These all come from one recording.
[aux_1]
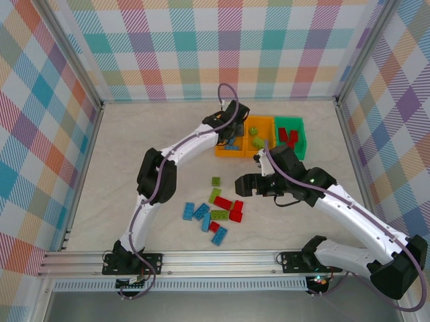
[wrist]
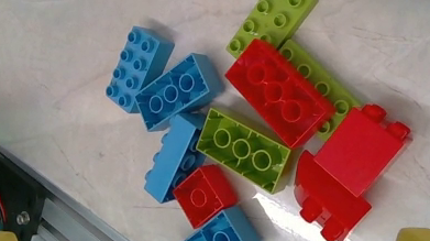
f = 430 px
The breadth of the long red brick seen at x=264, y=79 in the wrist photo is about four centimetres.
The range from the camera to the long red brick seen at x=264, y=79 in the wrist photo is twenty-six centimetres.
